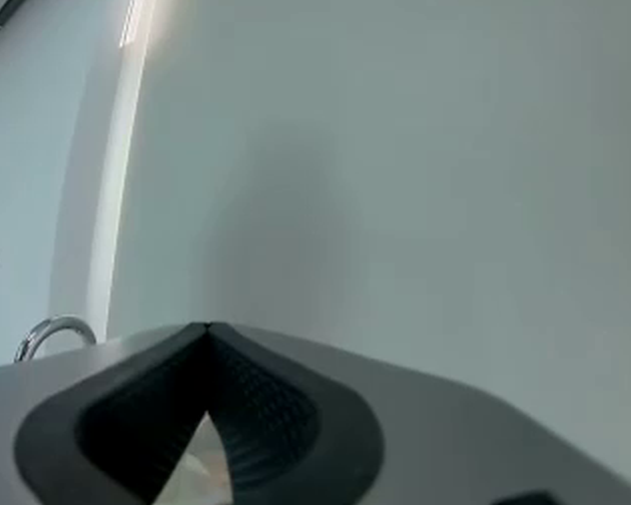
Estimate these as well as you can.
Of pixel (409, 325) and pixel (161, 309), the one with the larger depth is pixel (161, 309).
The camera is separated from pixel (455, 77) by 53.0 cm.
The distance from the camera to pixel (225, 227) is 61.4 cm.
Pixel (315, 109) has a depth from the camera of 58.6 cm.
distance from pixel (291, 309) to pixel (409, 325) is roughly 20.4 cm
